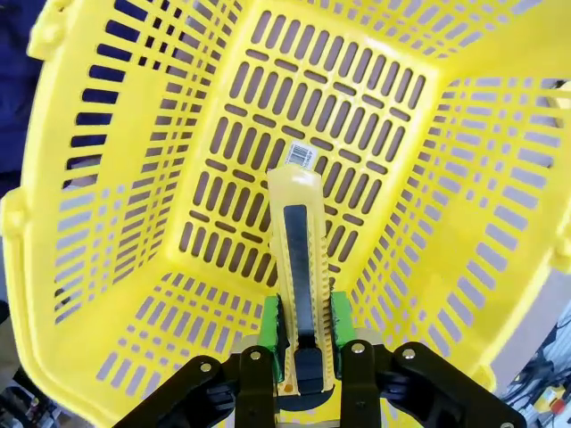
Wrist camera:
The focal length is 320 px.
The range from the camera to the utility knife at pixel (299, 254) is 124 mm.
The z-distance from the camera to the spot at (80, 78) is 118 mm.
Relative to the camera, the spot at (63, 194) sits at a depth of 143 mm.
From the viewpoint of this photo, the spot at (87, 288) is 200 mm away.
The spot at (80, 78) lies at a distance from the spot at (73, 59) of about 12 mm.
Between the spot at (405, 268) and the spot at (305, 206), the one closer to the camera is the spot at (305, 206).
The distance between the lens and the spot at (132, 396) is 186 mm.
